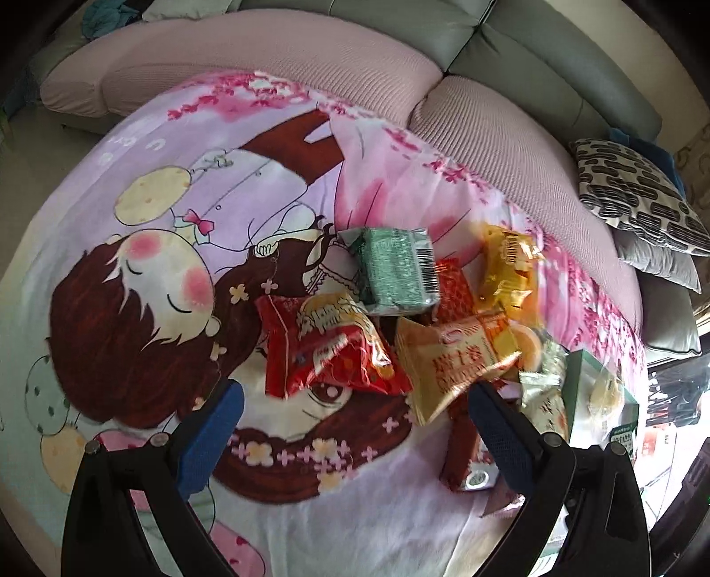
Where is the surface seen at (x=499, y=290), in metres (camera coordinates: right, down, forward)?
(0.114, -0.011, 0.192)

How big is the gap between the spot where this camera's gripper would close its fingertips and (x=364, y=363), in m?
0.009

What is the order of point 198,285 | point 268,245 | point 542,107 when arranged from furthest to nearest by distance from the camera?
point 542,107 → point 268,245 → point 198,285

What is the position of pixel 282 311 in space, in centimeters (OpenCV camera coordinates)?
(-3.9, 0.3, 14.3)

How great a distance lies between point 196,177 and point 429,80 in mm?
591

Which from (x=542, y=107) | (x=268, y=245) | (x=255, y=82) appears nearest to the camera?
(x=268, y=245)

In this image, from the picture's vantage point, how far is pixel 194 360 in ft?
0.470

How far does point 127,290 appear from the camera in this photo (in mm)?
134

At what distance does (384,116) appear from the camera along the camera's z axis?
0.319 m

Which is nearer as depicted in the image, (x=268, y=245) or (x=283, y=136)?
(x=268, y=245)

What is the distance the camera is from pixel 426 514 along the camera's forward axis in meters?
0.150

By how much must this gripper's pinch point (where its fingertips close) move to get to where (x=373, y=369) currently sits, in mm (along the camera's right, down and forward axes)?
(11, -1, 8)

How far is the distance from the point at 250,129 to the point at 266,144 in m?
0.030

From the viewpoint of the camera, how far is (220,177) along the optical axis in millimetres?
174

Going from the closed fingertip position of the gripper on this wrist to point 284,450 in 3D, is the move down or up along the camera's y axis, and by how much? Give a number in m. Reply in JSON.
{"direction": "down", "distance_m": 0.052}

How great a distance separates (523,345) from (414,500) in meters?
0.145

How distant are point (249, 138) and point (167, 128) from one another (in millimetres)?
94

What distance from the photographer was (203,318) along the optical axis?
0.500 ft

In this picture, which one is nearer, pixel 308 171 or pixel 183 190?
pixel 183 190

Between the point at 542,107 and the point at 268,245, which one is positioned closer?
the point at 268,245

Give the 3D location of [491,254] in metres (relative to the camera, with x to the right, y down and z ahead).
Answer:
(0.119, -0.043, 0.211)

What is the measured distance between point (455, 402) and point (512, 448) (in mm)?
112

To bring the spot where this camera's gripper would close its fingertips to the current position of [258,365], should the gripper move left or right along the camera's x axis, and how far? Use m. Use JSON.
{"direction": "left", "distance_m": 0.058}

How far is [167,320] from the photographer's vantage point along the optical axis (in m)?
0.142

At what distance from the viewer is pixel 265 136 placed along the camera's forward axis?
0.663 feet

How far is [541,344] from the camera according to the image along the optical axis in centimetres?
20.8

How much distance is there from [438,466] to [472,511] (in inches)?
2.43
